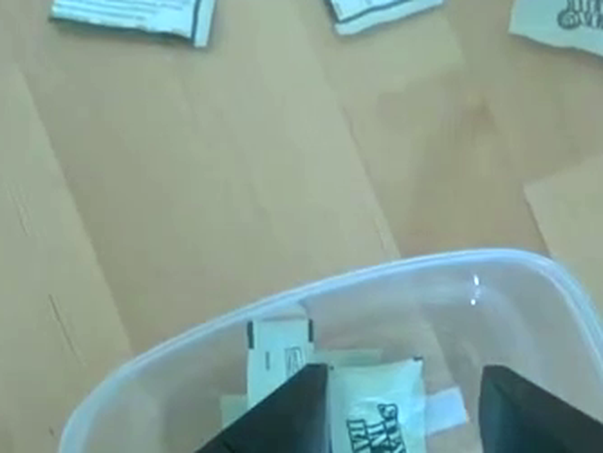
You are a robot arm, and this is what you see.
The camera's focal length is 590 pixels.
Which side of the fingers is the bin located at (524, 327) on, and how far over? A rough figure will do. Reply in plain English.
Roughly 5 cm right for the bin located at (524, 327).
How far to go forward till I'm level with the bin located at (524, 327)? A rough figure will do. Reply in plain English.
The bin located at (524, 327): 9 cm.
